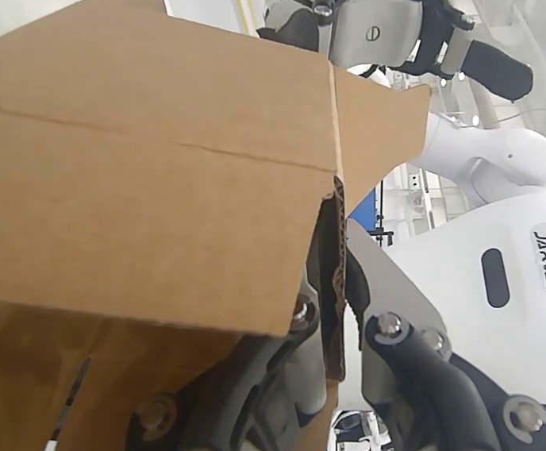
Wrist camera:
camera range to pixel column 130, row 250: 6.7cm.
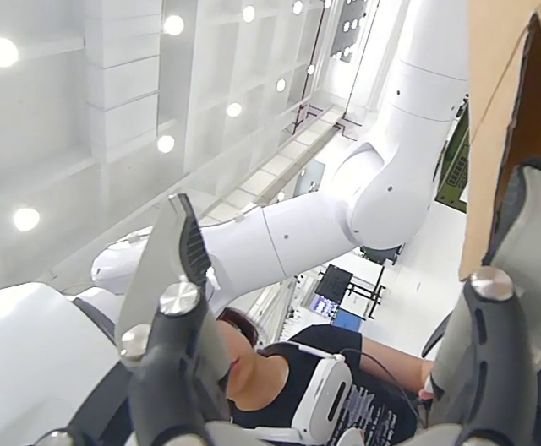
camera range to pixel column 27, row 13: 358.0cm.
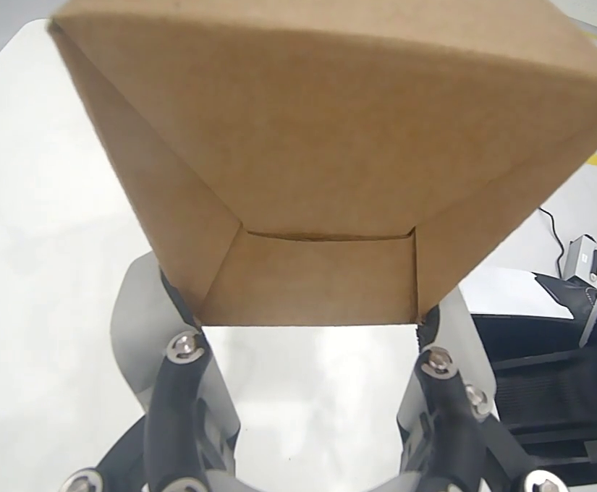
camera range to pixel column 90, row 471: 7.4cm.
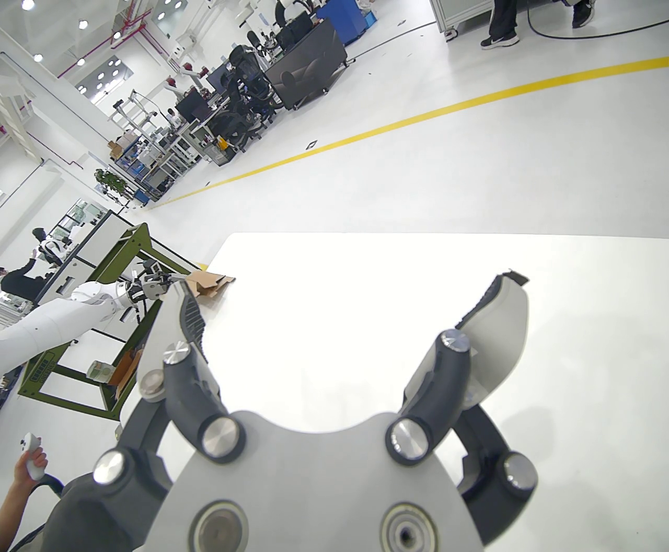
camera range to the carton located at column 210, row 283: 61.7cm.
